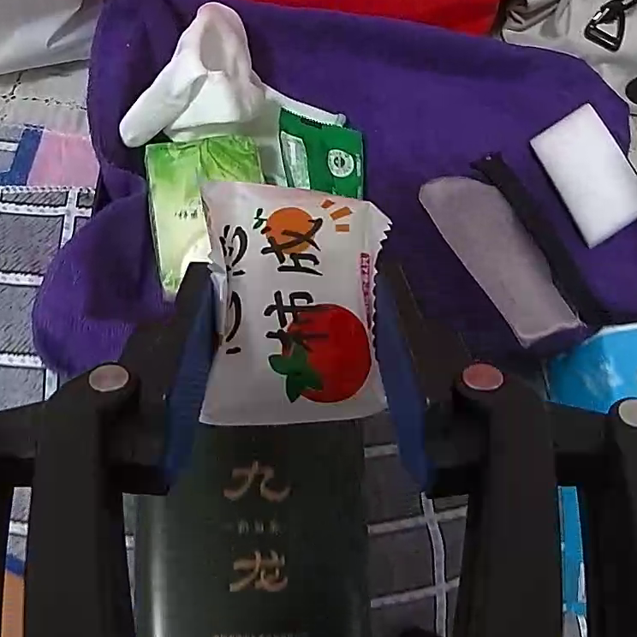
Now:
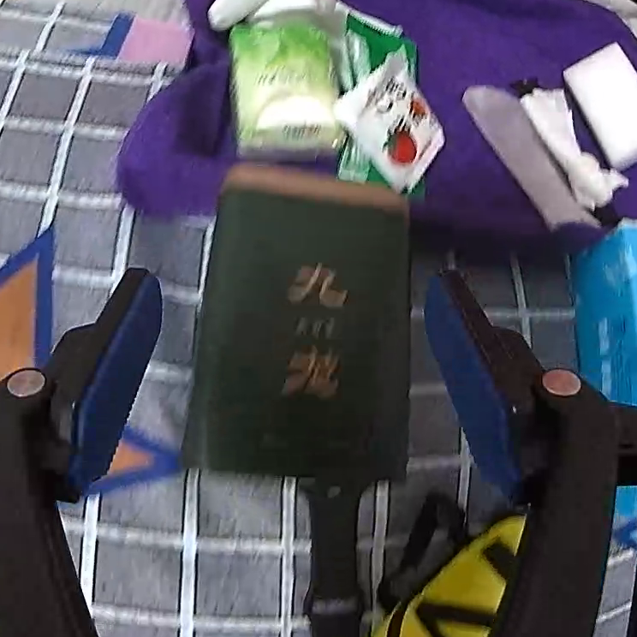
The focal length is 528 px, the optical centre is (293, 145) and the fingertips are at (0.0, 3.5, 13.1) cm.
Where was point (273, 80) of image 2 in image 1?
[194, 216]
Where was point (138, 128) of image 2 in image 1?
[51, 280]
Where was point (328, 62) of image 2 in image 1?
[258, 175]
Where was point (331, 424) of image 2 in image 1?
[283, 615]
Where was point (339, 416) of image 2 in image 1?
[290, 606]
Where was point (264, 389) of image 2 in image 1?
[211, 589]
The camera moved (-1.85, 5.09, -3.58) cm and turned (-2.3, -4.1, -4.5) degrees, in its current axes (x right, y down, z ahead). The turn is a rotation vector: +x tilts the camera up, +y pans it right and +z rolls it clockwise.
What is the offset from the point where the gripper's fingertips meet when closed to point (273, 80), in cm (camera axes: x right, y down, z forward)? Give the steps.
Same point in image 1: (194, 216)
Lens distortion: small
Without the rotation = (194, 216) rotated by (2.3, 4.1, 4.5) degrees = (229, 187)
Parallax in y = 187 - 80 = 107 px
Pixels from centre = 187 - 145 = 42 px
Depth = (focal length * move down - pixels from centre * move ahead) / parallax = (528 * 5.09 - 42 * (-3.58)) / 107 = (2687.52 - (-150.36)) / 107 = 2837.88 / 107 = 26.5 cm
Right of the camera = (x - centre x) * depth / focal length = (273 - 293) * 26.5 / 528 = -1.0 cm
Down from the camera = (y - centre y) * depth / focal length = (80 - 145) * 26.5 / 528 = -3.3 cm
From the fingertips = (right, down, depth) - fingertips = (-1.0, -3.3, 26.5) - (0.0, 3.5, 13.1) = (-1.0, -6.8, 13.4) cm
Between the fingers? no
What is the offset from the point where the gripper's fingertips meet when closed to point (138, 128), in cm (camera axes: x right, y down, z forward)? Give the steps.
Same point in image 1: (51, 280)
Lens distortion: too large to triangulate
Depth ~ 23.7 cm
Right of the camera ~ -7.2 cm
Down from the camera ~ -0.8 cm
From the fingertips = (right, down, depth) - fingertips = (-7.2, -0.8, 23.7) - (0.0, 3.5, 13.1) = (-7.2, -4.3, 10.6) cm
Between the fingers? no
